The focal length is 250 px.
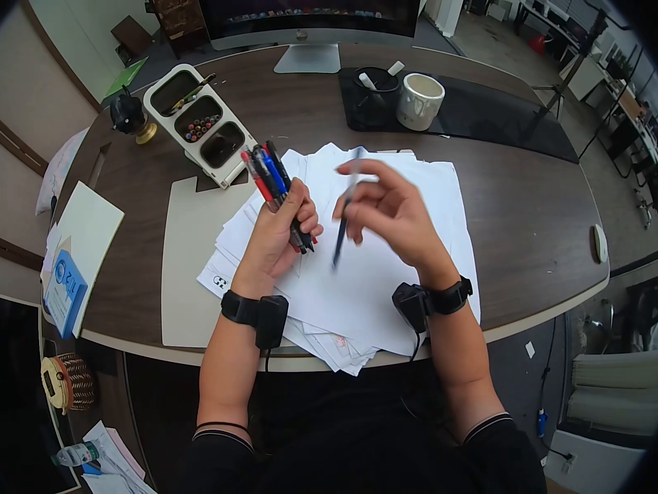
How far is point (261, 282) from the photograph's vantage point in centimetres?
30.1

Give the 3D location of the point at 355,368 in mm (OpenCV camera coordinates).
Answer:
(40, 177, 339)

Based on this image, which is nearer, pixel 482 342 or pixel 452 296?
pixel 452 296

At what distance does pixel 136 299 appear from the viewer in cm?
35.4

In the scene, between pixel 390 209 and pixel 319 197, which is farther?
pixel 319 197

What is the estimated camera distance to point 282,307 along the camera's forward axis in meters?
0.286

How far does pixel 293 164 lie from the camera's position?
0.422 meters

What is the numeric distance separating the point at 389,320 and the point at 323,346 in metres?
0.103

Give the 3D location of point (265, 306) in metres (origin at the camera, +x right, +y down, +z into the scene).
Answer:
(-0.074, 0.070, 0.285)

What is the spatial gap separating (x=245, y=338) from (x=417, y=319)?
220 millimetres

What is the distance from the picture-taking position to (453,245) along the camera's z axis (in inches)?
15.01

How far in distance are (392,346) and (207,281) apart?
305 millimetres

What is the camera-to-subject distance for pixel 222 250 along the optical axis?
1.271 ft

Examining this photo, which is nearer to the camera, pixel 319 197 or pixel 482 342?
pixel 482 342

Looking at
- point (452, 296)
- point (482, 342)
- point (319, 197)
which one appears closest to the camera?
point (452, 296)

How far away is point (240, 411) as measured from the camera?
0.925ft

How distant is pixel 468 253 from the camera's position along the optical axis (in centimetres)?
38.3

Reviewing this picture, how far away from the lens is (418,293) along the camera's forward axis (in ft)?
0.895

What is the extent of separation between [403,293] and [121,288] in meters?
0.486

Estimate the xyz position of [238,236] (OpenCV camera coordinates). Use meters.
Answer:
(-0.147, -0.017, 0.394)

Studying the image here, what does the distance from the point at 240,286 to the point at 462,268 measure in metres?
0.340

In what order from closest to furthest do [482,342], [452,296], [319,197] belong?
[452,296]
[482,342]
[319,197]

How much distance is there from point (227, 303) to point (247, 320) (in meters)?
0.034
